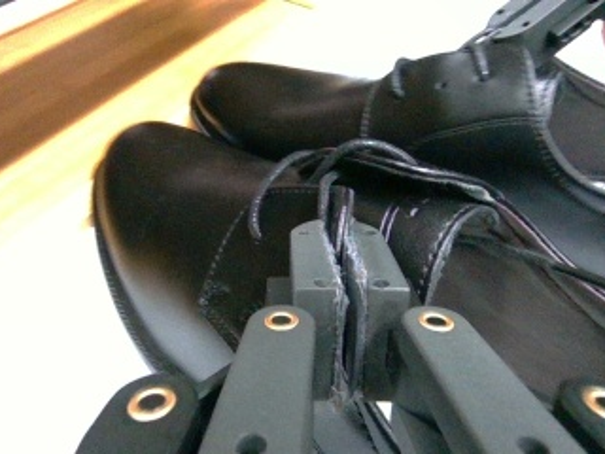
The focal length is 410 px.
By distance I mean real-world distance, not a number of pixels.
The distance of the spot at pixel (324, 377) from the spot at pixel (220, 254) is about 7.6 centimetres.
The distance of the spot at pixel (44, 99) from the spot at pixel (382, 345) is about 31.5 centimetres.
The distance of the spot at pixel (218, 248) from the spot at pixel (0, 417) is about 12.3 centimetres.
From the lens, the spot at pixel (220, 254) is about 14.4 centimetres away.
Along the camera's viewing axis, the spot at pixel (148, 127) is 22.0 centimetres out.
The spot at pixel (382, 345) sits 7.9 centimetres from the camera.
